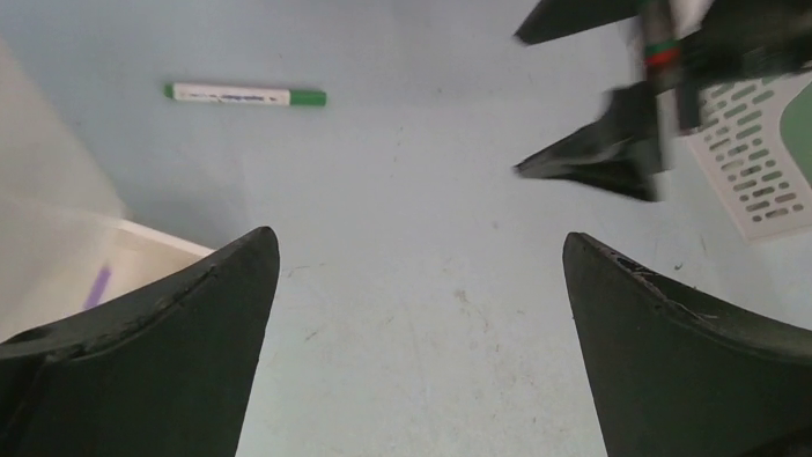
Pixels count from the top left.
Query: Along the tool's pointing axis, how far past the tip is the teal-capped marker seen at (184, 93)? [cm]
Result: 21.6 cm.
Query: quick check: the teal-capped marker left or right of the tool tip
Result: Left.
